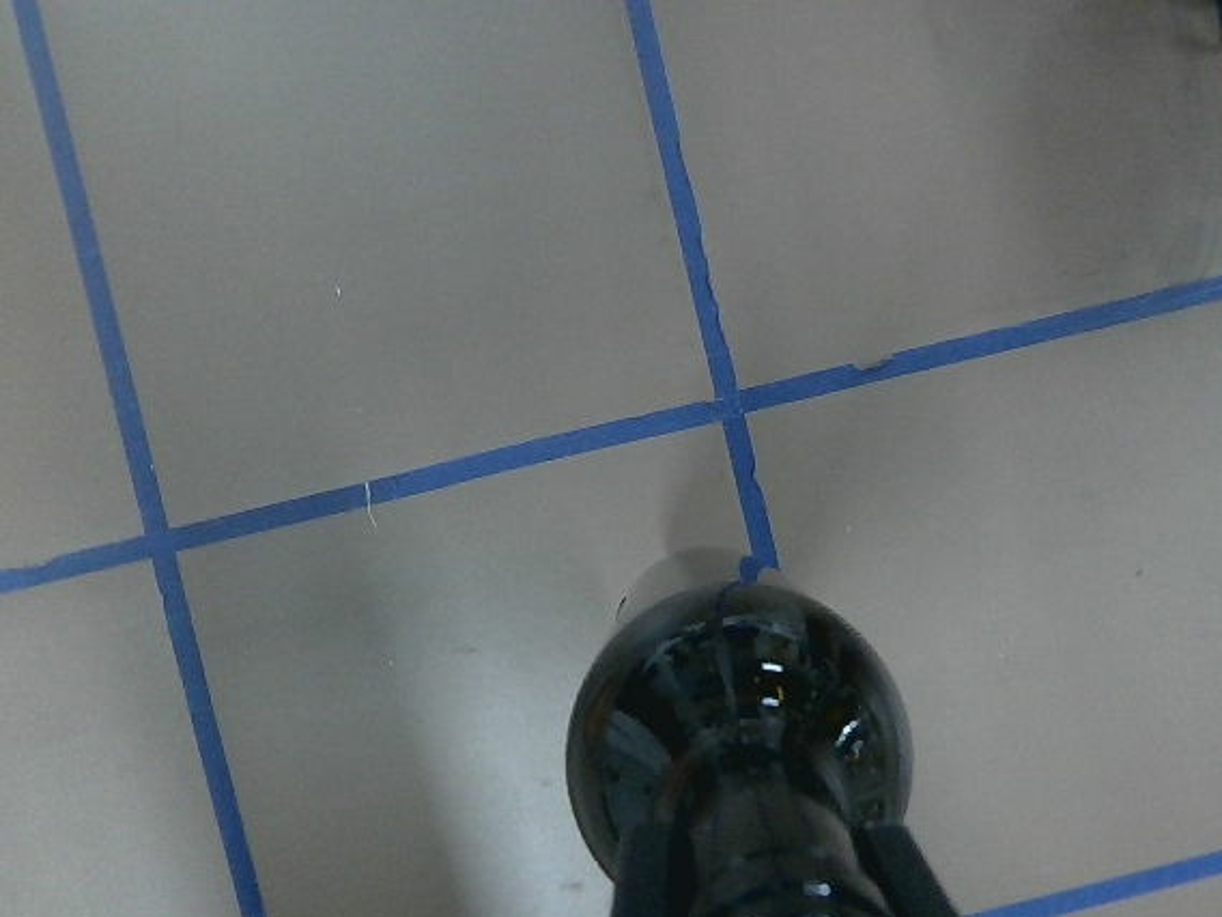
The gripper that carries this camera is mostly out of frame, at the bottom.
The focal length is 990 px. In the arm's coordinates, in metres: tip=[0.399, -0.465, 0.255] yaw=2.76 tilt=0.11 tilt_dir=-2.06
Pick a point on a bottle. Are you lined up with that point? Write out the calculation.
Bottle: pixel (743, 735)
Going straight down, the gripper lands at: (768, 884)
Error right in the image ≈ -0.003 m
Error up in the image ≈ 0.020 m
Image right, in the arm's axes = (cos(yaw), sin(yaw)) = (cos(2.76), sin(2.76)) = (-0.928, 0.372)
Image up, in the arm's axes = (-sin(yaw), cos(yaw)) = (-0.372, -0.928)
Move = error right × image right + error up × image up = -0.003 × (-0.928, 0.372) + 0.020 × (-0.372, -0.928) = (-0.005, -0.020) m
Target = tip + move = (0.399, -0.465) + (-0.005, -0.020) = (0.394, -0.485) m
Length of the move = √((-0.005)² + (-0.020)²) = 0.021 m
Lined up (within 0.02 m)? 0.021 ≥ 0.02, so no
